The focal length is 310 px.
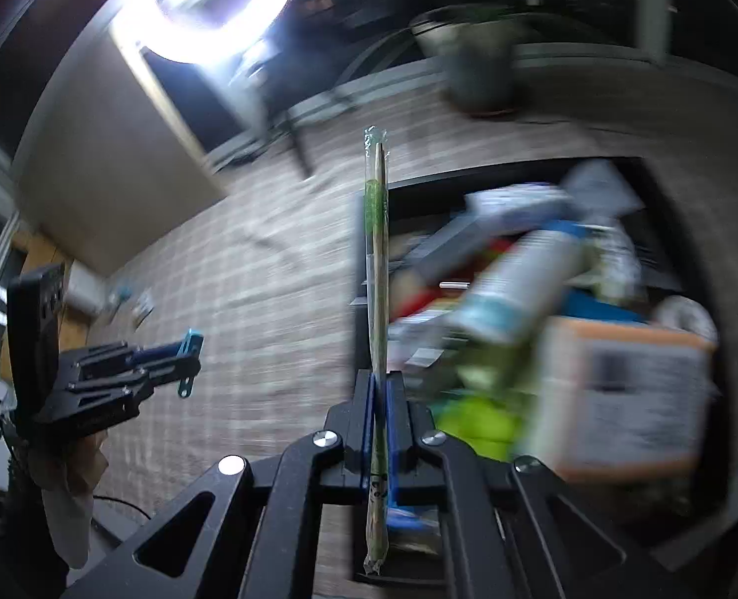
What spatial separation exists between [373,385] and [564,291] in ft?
0.511

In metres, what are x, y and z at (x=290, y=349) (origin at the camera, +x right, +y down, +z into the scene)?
(-0.084, 0.053, 0.315)

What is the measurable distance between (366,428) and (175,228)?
2.032ft

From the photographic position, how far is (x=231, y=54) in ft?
1.022

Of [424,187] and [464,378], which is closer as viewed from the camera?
[464,378]

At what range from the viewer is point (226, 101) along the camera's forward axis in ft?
1.374

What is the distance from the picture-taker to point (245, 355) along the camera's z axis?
1.090 ft

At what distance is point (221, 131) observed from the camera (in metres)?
0.514

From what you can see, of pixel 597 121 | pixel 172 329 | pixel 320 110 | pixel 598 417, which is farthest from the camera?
pixel 320 110

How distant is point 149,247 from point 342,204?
499 mm

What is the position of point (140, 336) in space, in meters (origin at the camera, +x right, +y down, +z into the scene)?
(-0.421, 0.069, 0.443)

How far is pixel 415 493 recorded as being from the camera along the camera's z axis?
0.211ft

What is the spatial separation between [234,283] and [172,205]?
0.272 metres

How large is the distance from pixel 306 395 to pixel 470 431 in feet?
0.569

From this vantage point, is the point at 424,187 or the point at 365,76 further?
the point at 365,76

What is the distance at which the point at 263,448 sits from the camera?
0.919 ft

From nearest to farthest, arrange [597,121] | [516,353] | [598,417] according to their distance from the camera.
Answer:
[598,417]
[516,353]
[597,121]

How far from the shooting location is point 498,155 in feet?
1.053

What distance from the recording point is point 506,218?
0.229 meters

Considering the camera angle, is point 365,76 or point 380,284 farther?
point 365,76

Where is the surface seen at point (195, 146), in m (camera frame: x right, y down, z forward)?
(-0.298, -0.259, 0.411)

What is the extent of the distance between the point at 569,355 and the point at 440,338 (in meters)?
0.081

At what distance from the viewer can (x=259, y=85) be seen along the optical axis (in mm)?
362
